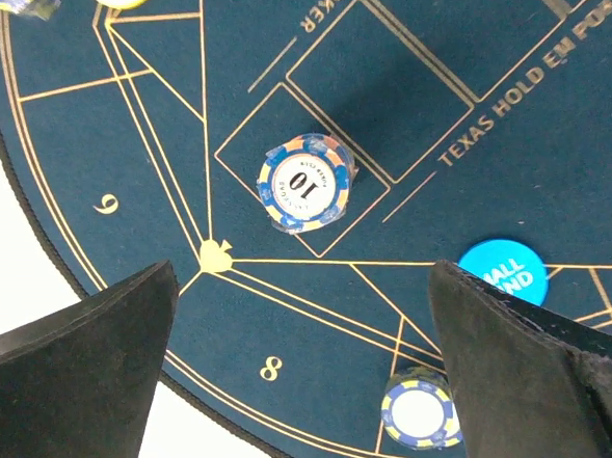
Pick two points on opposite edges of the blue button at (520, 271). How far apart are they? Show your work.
Actual size ≈ 4.6 cm
Opposite edges: (474, 246), (547, 286)
Size in the image = √((547 - 474)² + (286 - 246)²) = 83 px
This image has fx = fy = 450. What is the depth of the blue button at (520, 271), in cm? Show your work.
Distance from the camera = focal length · actual size / size in the image = 450 · 4.6 / 83 = 24.9 cm
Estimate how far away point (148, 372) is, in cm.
12.0
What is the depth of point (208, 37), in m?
0.262
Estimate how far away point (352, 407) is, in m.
0.282
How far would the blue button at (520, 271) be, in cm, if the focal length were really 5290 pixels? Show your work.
Distance from the camera = focal length · actual size / size in the image = 5290 · 4.6 / 83 = 293.2 cm
